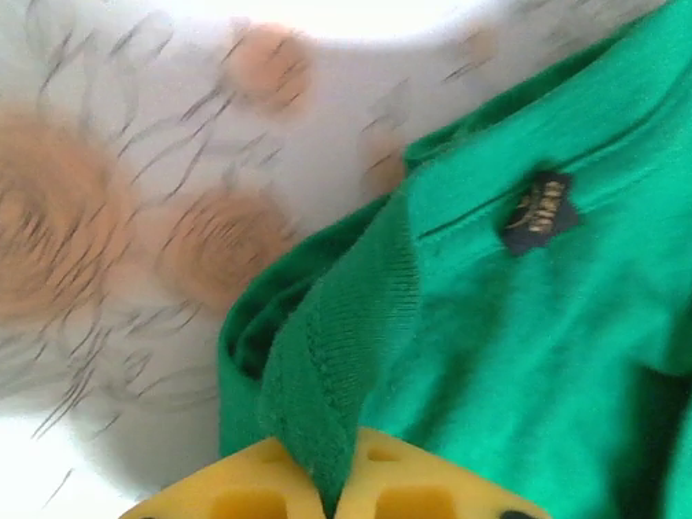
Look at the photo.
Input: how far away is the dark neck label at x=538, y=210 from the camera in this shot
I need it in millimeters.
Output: 134
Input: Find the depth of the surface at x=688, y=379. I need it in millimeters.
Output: 178
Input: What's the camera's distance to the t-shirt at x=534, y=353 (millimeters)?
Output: 150
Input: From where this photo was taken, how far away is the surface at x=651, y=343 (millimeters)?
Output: 173
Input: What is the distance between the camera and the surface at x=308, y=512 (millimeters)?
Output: 65
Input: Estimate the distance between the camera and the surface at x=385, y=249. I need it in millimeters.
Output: 93
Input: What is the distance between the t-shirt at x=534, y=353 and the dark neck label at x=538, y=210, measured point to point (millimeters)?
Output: 42
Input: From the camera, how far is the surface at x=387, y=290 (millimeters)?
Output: 89
